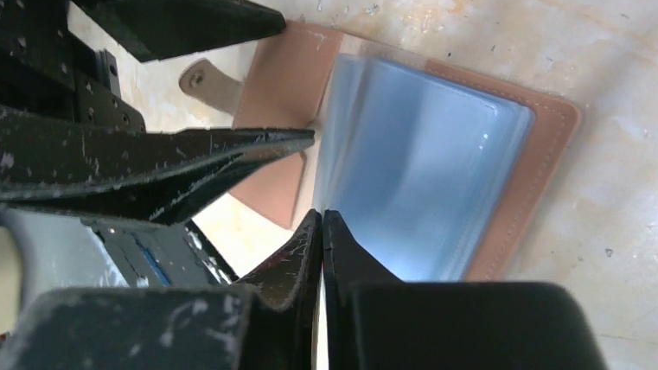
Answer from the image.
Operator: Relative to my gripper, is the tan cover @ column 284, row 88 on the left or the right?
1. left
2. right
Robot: 1. left
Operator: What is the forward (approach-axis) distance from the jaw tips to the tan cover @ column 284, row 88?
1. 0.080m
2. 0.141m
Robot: 1. 0.080m
